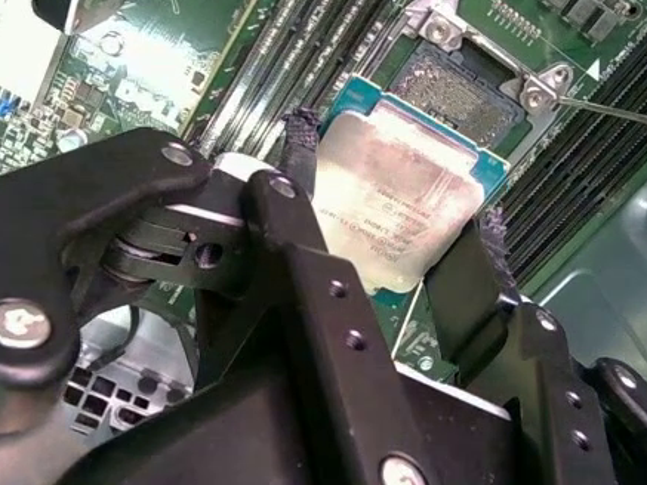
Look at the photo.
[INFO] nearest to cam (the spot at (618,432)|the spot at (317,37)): The spot at (618,432).
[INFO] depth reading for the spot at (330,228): 14.7cm.
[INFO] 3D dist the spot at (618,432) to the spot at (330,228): 7.7cm.
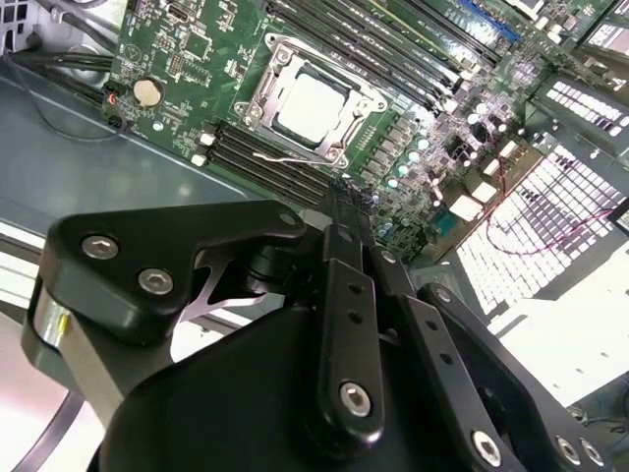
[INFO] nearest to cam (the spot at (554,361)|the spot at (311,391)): The spot at (311,391).
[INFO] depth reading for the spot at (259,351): 7.3cm.
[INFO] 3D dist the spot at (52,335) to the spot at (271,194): 27.7cm.
